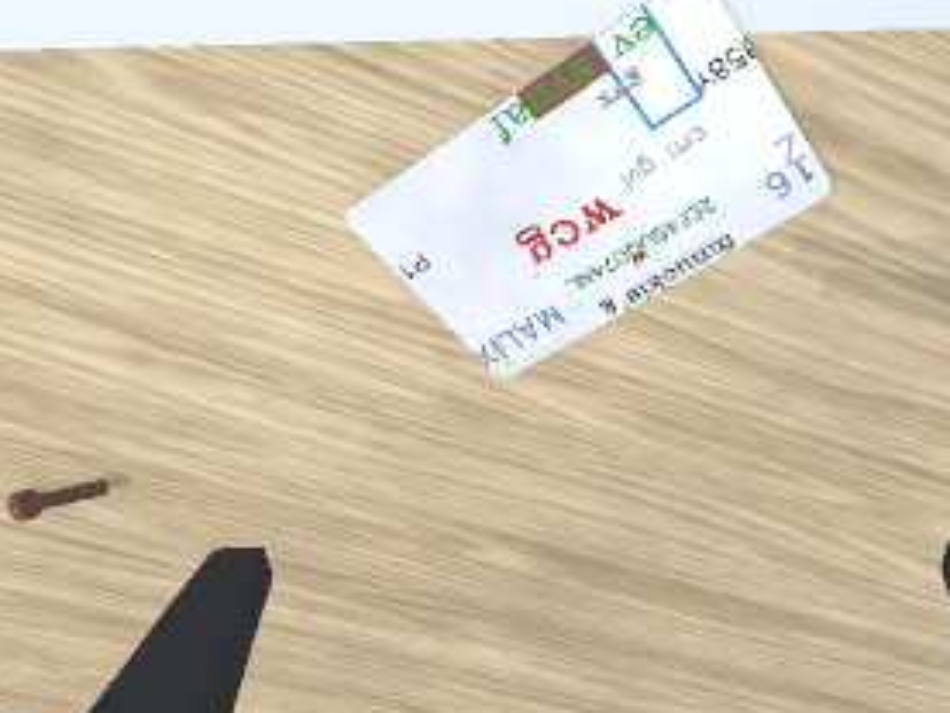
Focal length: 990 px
[INFO] side shift to align with the bolt: 14.1 centimeters left
[INFO] gap fingertips the card: 9.1 centimeters
[INFO] lateral correction for the point at x=211, y=180: Left
